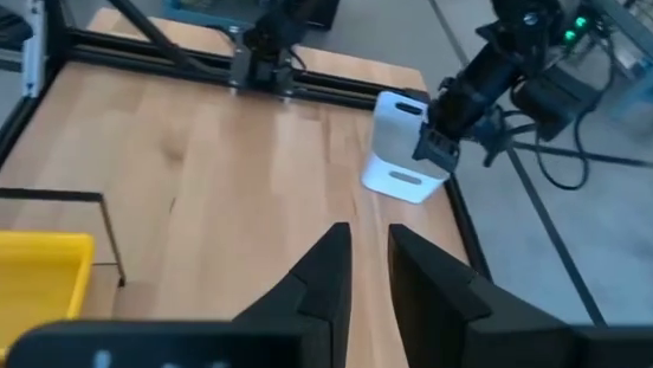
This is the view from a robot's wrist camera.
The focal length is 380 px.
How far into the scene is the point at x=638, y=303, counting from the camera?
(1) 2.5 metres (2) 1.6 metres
2
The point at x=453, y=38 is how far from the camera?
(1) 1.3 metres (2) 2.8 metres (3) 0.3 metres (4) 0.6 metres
2
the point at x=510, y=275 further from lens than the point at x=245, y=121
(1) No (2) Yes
2
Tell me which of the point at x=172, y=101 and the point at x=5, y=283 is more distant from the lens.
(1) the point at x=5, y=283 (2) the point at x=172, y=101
2
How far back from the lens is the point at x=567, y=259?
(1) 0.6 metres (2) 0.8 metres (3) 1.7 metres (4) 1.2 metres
3
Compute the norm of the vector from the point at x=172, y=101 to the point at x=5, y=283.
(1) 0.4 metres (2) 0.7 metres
1
